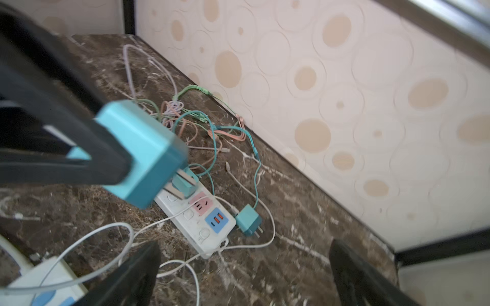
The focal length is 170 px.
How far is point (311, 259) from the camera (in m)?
0.38
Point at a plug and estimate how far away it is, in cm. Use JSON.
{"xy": [249, 220], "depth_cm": 34.4}
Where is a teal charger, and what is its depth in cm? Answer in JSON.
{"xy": [157, 150], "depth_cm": 9.0}
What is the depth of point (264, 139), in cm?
59.9
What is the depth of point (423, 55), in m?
0.33
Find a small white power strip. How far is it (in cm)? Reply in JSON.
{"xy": [206, 222], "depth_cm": 30.8}
